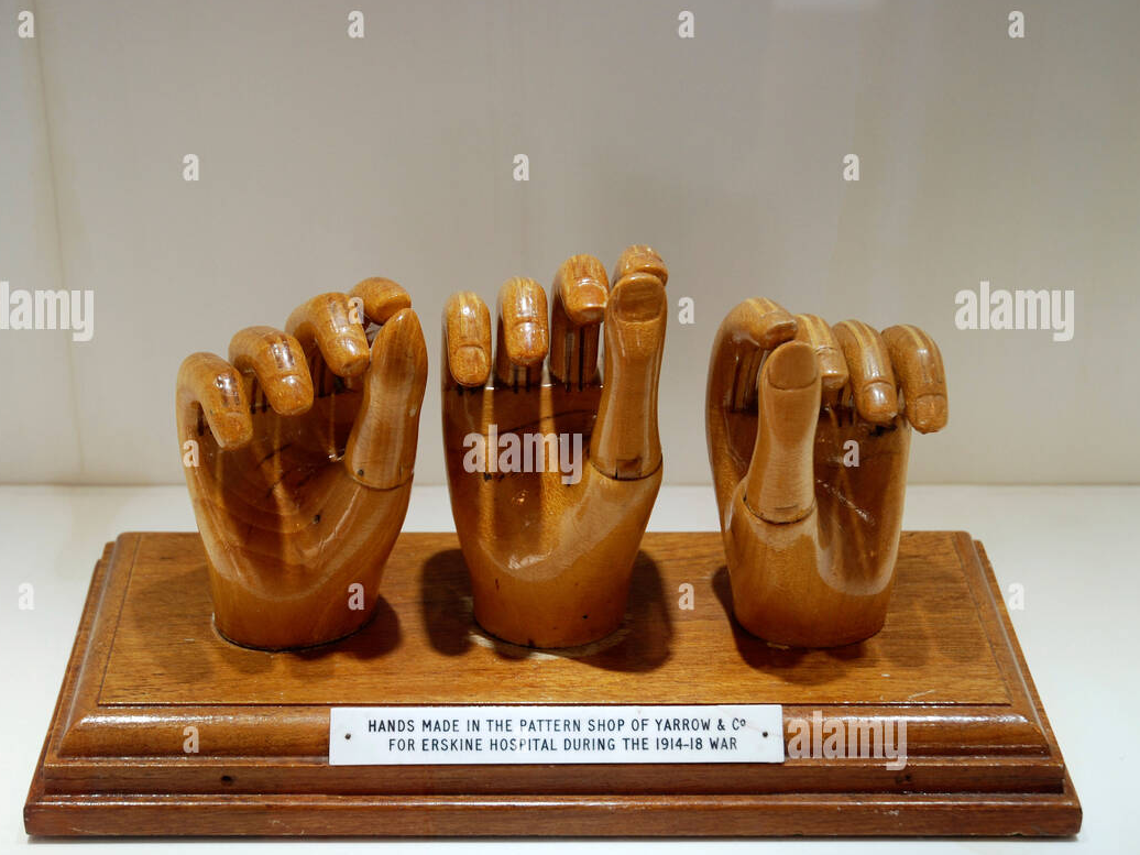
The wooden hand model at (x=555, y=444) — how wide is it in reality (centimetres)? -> I'd estimate 8.4 centimetres.
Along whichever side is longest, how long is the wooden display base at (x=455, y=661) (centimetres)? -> Around 37.5 centimetres, longest side.
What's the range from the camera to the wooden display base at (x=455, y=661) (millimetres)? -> It's about 984 millimetres away.
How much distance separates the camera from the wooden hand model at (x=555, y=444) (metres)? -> Maybe 0.964 metres.
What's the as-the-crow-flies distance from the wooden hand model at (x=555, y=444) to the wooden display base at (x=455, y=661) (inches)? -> Just about 3.8 inches.
